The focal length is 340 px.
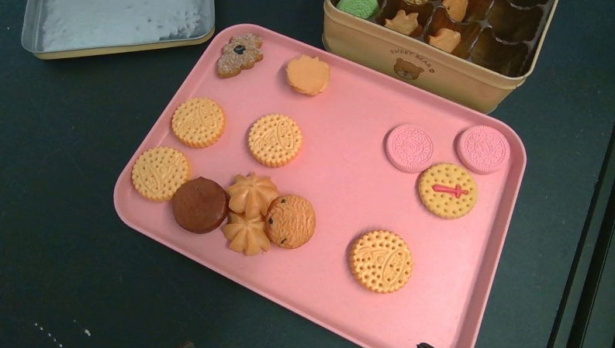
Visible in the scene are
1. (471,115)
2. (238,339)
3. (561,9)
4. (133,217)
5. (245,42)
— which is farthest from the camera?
(561,9)

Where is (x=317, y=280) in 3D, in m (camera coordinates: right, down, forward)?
(0.008, 0.084, 0.263)

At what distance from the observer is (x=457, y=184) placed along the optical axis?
0.930 feet

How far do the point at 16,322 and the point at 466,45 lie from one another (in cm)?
43.0

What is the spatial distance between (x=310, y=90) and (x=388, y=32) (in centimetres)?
8.0

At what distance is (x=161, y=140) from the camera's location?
0.300 m

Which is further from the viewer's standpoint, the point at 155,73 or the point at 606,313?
the point at 155,73

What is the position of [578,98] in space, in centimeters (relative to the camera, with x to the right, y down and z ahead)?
(25.8, -7.2, 32.0)

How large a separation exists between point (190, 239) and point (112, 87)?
0.569 feet

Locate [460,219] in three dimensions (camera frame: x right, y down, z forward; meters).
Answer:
(0.127, 0.038, 0.280)

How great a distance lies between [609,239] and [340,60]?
10.79 inches

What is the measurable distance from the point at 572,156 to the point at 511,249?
10.8 cm

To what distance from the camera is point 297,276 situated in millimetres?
264

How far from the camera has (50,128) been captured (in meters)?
0.308

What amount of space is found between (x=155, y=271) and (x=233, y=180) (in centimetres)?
9.6

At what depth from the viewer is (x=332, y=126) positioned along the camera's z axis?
30.7 centimetres

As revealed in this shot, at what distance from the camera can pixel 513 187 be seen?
281mm

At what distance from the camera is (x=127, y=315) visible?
257 millimetres

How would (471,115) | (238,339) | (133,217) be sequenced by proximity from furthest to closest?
(471,115) → (133,217) → (238,339)

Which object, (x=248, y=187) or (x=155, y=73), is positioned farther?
(x=155, y=73)

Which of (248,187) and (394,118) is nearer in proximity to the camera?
(248,187)

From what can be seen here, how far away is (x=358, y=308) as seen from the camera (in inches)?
10.13

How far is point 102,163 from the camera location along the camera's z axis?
29.7 centimetres
